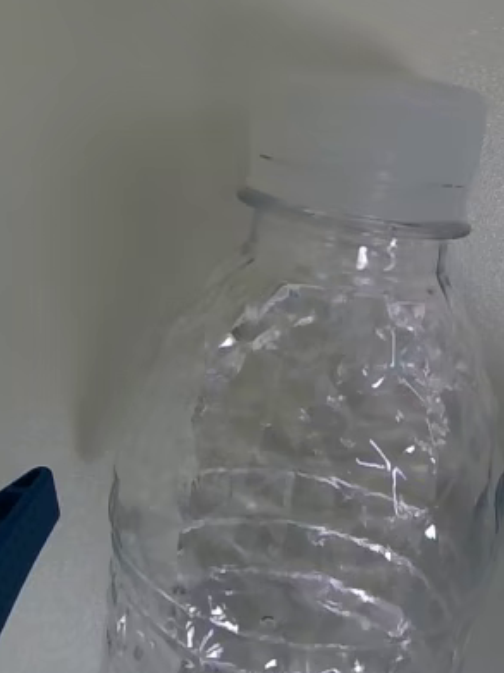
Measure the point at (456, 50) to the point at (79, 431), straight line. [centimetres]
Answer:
10.7 centimetres
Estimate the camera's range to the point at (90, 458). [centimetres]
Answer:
15.1 centimetres
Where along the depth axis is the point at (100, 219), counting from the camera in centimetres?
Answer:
13.4 centimetres
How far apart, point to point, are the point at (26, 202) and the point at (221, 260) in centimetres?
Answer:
4.0 centimetres
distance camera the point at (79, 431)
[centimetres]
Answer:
14.9 centimetres
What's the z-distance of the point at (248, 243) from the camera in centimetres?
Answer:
12.8 centimetres
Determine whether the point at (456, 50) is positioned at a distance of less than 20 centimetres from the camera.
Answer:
Yes
